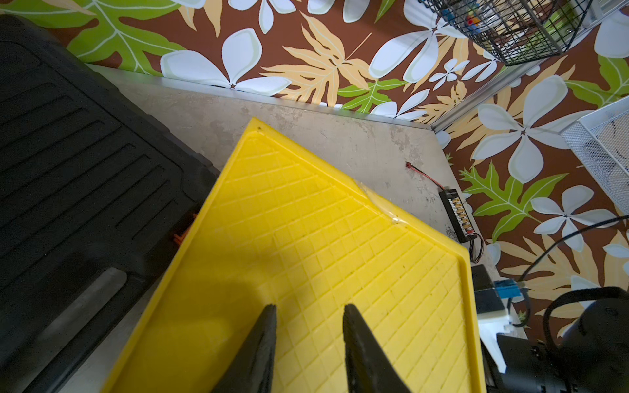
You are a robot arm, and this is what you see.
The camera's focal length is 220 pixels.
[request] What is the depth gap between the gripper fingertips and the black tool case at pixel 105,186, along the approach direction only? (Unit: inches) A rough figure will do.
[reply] 5
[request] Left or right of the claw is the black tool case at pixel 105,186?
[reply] left
